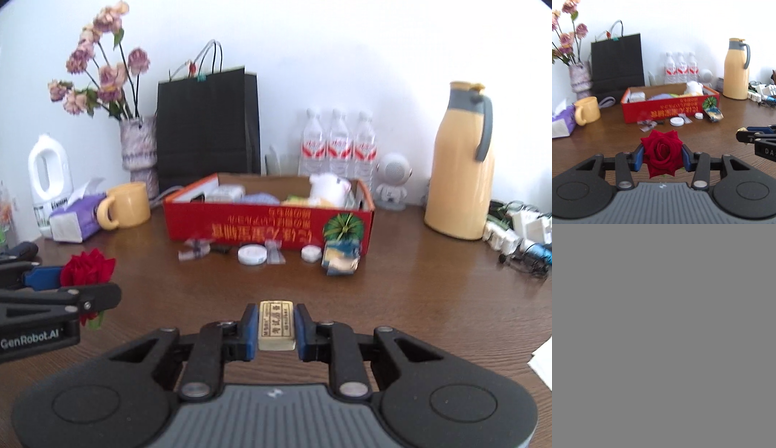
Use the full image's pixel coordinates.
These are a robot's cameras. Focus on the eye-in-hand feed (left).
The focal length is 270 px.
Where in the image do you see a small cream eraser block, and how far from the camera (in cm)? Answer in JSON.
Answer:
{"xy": [275, 325], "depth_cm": 11.8}

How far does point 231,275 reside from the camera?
0.338 meters

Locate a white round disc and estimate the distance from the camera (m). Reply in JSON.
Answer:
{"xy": [252, 255], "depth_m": 0.371}

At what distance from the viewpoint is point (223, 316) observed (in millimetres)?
262

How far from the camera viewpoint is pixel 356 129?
610mm

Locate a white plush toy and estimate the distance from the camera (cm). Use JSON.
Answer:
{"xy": [327, 189], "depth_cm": 41.3}

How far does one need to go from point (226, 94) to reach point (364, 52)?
365mm

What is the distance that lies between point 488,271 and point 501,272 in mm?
30

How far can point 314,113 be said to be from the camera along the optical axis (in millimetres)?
611

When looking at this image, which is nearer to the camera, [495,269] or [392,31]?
[495,269]

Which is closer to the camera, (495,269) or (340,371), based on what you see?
(340,371)

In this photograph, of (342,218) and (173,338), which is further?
(342,218)

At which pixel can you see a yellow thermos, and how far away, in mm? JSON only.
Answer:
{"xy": [459, 160], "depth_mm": 411}

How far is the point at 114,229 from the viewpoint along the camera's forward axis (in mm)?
499

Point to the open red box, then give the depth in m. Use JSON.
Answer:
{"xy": [267, 229], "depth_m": 0.395}

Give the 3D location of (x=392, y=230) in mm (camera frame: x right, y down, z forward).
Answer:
(219, 9, 478)

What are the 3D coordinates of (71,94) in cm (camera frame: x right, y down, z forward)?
(-54.4, -36.3, 50.4)

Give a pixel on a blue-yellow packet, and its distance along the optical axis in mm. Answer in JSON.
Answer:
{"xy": [340, 261], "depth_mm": 326}

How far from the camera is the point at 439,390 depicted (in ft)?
0.151

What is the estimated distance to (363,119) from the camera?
59.3cm

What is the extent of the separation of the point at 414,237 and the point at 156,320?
43.4 cm

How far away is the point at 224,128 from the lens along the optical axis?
0.592m
